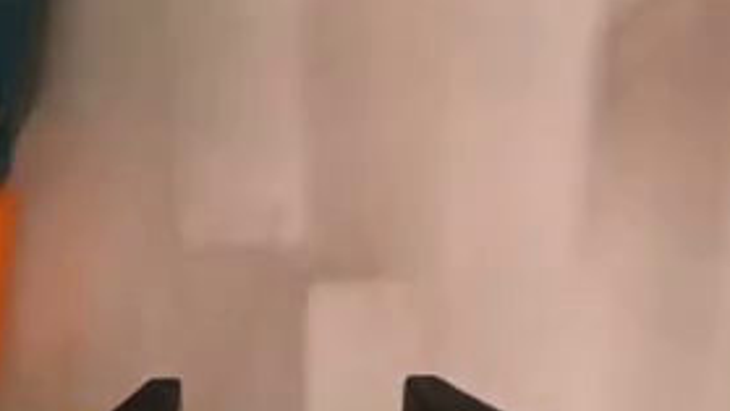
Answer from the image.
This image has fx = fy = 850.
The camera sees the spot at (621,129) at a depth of 29.0 cm.
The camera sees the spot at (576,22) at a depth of 28.2 cm.
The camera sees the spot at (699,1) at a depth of 27.8 cm.
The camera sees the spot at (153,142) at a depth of 29.8 cm.
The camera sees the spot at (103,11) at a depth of 28.6 cm.
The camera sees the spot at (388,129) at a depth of 29.3 cm.
